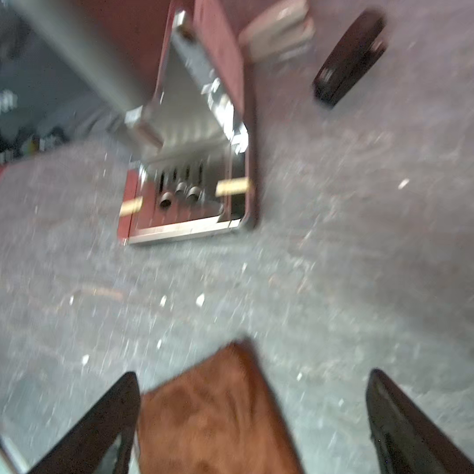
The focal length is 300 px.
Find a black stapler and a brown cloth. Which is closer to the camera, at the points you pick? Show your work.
Black stapler: at (357, 50), depth: about 33.4 cm
Brown cloth: at (213, 435), depth: about 27.0 cm
Comparison: 27.0 < 33.4
Closer: brown cloth
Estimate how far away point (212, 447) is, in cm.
26.8
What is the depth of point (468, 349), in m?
0.24
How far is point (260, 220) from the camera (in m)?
0.34
